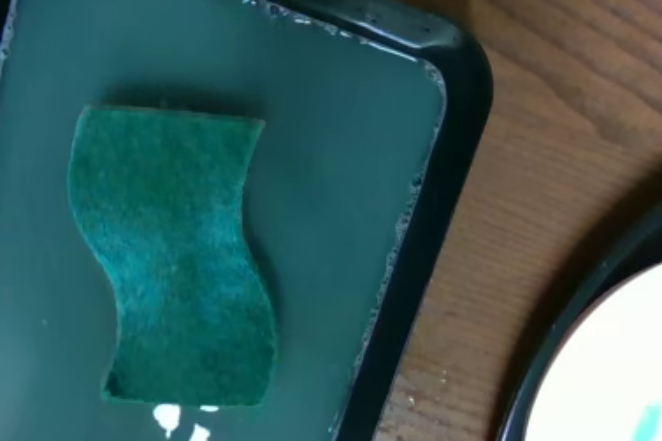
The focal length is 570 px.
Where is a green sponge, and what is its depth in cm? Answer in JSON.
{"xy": [158, 160], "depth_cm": 20.8}
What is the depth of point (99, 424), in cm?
25.1
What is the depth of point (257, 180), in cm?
23.7
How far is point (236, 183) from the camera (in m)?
0.214
